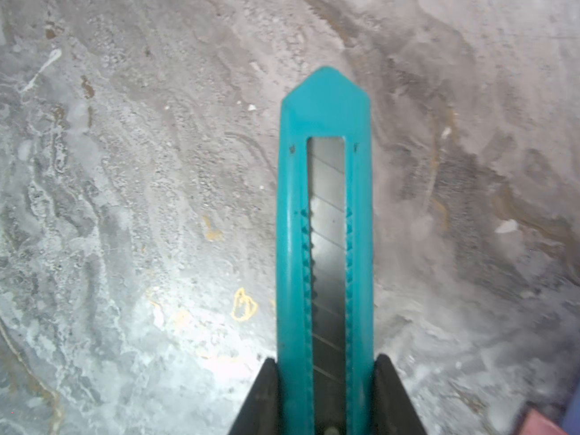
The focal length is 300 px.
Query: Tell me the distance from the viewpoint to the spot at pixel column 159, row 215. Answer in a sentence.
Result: In camera coordinates, the spot at pixel column 159, row 215 has a depth of 17.1 centimetres.
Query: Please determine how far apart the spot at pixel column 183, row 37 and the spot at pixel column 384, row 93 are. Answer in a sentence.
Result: In the real scene, the spot at pixel column 183, row 37 and the spot at pixel column 384, row 93 are separated by 11.6 centimetres, point to point.
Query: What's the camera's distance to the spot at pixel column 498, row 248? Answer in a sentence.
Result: The depth of the spot at pixel column 498, row 248 is 16.3 centimetres.
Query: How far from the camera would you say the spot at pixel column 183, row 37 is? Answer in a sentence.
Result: The camera sees the spot at pixel column 183, row 37 at a depth of 16.8 centimetres.
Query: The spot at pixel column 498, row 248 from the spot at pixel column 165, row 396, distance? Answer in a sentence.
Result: distance from the spot at pixel column 498, row 248 to the spot at pixel column 165, row 396 is roughly 20.1 centimetres
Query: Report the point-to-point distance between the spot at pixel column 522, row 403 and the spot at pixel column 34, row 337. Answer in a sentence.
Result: A straight line from the spot at pixel column 522, row 403 to the spot at pixel column 34, row 337 would be 27.3 centimetres long.
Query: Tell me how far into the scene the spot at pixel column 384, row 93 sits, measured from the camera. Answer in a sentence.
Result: Along the camera's viewing axis, the spot at pixel column 384, row 93 is 16.4 centimetres out.
